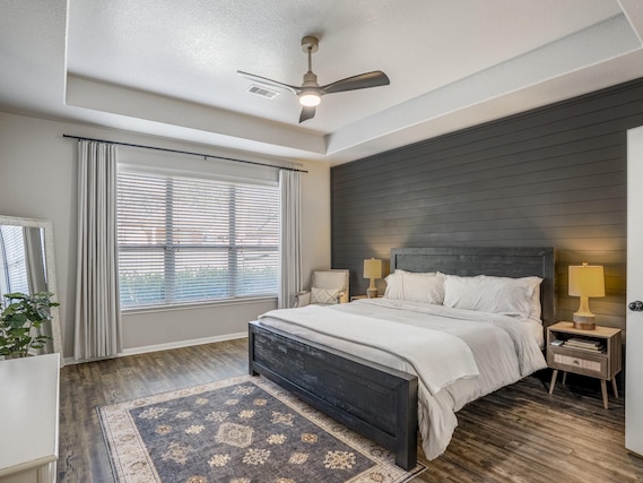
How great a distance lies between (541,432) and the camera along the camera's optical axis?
2637 mm

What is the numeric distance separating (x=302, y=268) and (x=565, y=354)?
12.3ft

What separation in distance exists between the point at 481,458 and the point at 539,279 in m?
1.91

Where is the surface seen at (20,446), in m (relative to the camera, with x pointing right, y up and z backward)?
(-1.15, -0.78, -1.41)

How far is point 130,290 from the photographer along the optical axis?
15.1 feet

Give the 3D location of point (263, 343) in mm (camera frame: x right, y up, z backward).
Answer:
(-562, -988, -3589)

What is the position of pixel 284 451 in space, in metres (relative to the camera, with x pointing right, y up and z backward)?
(-0.24, -1.36, -2.39)

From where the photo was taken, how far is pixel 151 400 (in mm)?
3165

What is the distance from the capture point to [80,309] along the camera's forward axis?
4.12 m

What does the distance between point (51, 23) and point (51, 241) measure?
249 cm

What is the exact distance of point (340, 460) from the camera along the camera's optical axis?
7.50 ft

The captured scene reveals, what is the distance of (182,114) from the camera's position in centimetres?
426

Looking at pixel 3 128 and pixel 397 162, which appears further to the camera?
pixel 397 162

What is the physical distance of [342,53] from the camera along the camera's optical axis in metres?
3.21

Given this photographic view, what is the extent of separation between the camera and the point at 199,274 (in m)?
5.15

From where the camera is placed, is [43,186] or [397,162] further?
[397,162]

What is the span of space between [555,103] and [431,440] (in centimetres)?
332

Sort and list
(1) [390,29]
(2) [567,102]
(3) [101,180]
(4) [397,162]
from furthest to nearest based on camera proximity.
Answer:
(4) [397,162] > (3) [101,180] > (2) [567,102] > (1) [390,29]

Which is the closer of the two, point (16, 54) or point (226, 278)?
point (16, 54)

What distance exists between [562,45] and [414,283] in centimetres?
266

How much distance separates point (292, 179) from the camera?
19.1 feet

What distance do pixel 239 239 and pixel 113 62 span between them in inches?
109

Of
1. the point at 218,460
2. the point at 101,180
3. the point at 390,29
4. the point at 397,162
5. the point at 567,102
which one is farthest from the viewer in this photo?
the point at 397,162
